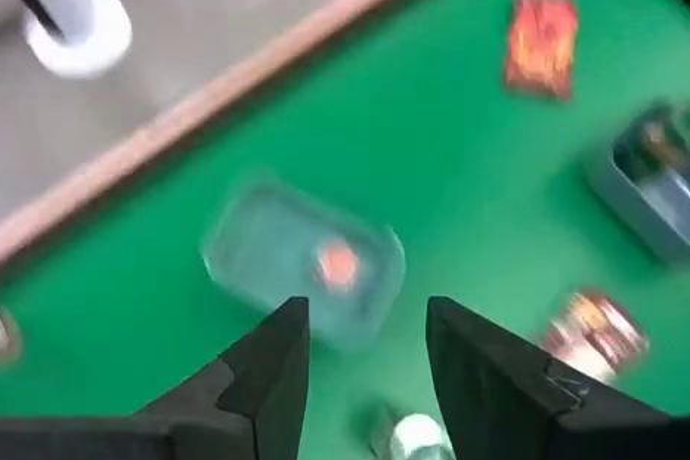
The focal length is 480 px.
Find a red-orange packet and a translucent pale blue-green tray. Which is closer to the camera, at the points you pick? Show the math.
Red-orange packet: at (544, 28), depth: about 52.7 cm
Translucent pale blue-green tray: at (274, 227), depth: about 46.1 cm
Compare the depths: 46.1 < 52.7
Closer to the camera: translucent pale blue-green tray
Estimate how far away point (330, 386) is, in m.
0.431
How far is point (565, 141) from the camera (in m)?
0.507
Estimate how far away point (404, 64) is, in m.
0.522
